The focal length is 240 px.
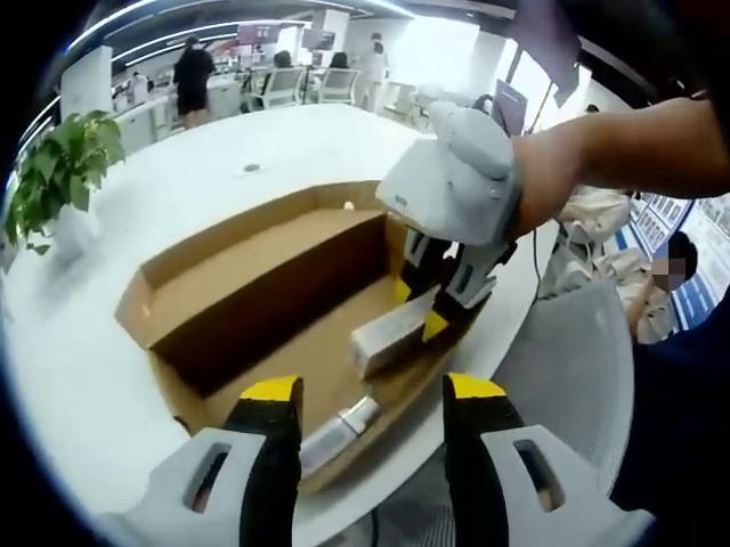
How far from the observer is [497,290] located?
36.2 centimetres

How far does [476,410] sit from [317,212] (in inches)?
13.41

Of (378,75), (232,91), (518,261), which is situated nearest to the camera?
(518,261)

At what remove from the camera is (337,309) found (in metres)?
0.281

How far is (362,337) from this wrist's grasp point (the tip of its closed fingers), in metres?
0.076

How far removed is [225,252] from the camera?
0.903 feet

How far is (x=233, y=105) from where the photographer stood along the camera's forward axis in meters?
2.011

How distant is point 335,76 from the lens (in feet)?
7.566

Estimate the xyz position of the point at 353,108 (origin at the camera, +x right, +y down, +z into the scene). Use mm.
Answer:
(-105, -806, 997)

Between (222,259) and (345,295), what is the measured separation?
0.160 m

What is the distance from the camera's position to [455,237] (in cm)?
12.4

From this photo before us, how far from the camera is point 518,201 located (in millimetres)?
133

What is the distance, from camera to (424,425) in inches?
8.33

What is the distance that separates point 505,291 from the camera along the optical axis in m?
0.364

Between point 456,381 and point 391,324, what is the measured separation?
4.54 inches

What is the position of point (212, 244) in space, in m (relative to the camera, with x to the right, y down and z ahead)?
(-0.218, -0.036, 0.272)

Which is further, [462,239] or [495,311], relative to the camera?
[495,311]

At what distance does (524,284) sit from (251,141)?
77.6 centimetres

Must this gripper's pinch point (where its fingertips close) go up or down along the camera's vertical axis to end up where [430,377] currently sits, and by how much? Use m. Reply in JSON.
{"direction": "down", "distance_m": 0.031}

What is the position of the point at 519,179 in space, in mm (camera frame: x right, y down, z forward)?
(94, -59, 127)

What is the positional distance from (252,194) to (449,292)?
1.299 feet

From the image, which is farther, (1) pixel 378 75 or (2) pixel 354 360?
(1) pixel 378 75

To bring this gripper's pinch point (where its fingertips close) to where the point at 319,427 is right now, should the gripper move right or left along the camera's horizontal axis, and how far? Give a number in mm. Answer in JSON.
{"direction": "left", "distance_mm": 45}

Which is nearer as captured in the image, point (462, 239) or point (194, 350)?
point (462, 239)

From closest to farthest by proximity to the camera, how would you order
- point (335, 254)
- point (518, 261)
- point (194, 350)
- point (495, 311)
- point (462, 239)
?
1. point (462, 239)
2. point (194, 350)
3. point (335, 254)
4. point (495, 311)
5. point (518, 261)

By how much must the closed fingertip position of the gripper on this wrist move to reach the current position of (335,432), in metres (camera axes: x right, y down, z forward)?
(-0.030, 0.087, 0.046)

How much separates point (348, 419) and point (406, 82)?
514.8 cm
